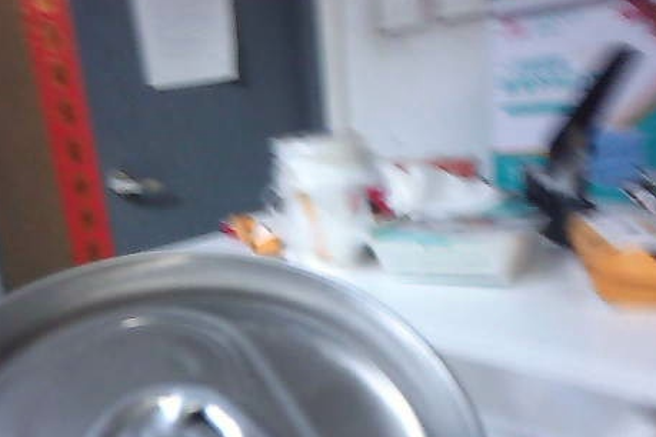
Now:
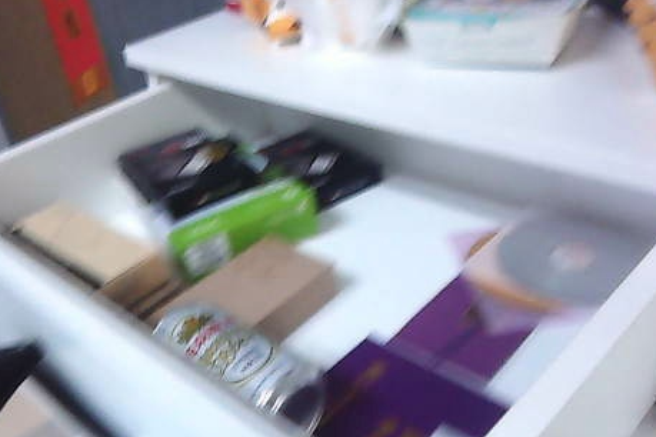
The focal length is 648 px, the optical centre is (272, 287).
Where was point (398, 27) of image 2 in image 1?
[368, 247]
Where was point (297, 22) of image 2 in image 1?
[283, 244]
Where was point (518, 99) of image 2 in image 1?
[477, 308]
